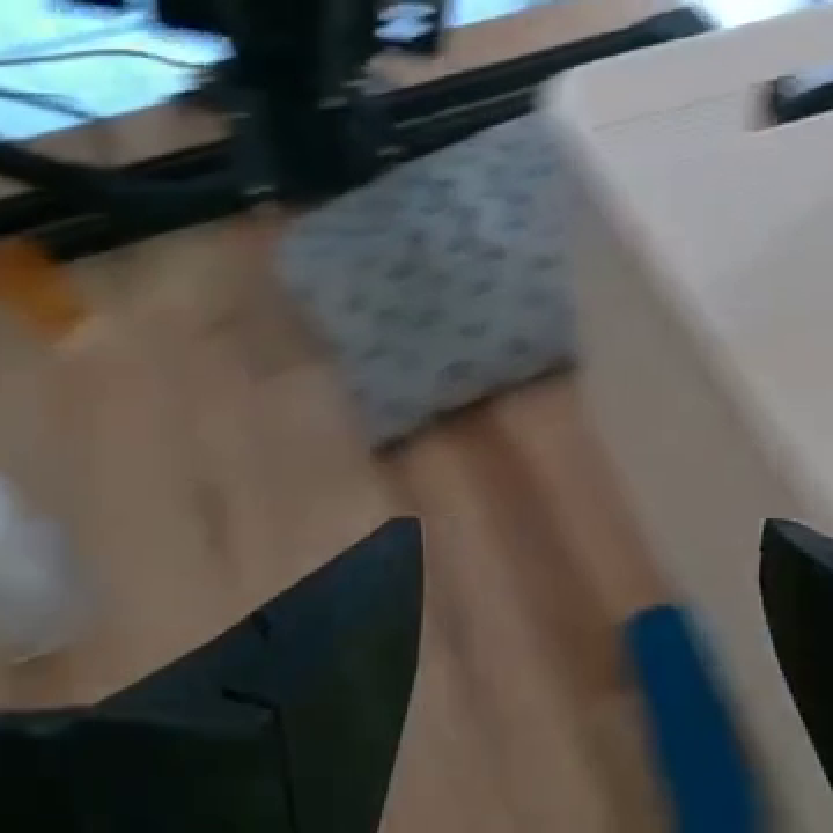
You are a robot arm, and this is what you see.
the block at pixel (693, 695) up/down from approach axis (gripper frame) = 17.9 cm down
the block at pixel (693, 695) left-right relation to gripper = Right
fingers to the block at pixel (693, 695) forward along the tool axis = 17.7 cm
